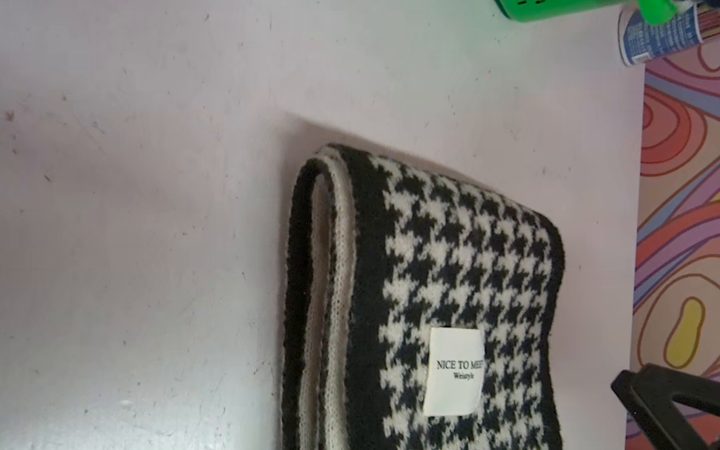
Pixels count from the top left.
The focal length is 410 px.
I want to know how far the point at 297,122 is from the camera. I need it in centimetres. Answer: Around 21.2 cm.
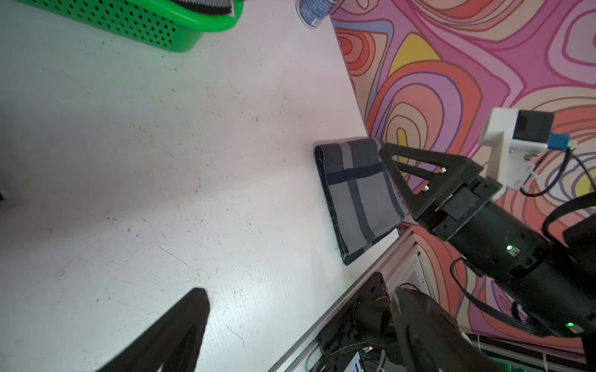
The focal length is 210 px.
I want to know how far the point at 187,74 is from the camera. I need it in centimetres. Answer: Around 28.3 cm.
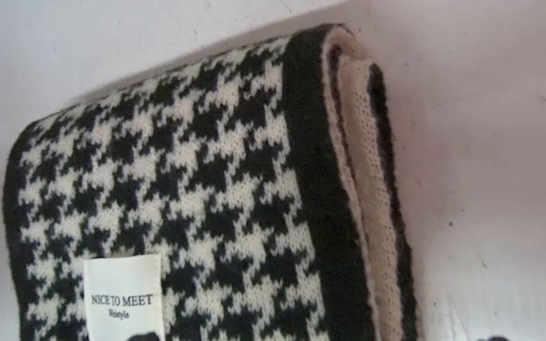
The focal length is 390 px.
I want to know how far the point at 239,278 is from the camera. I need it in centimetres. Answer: Around 16.6 cm.
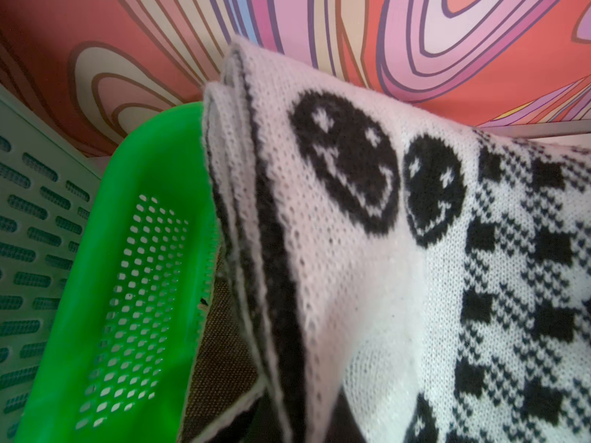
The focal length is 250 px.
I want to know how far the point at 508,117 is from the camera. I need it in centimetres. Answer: Around 37.0 cm.
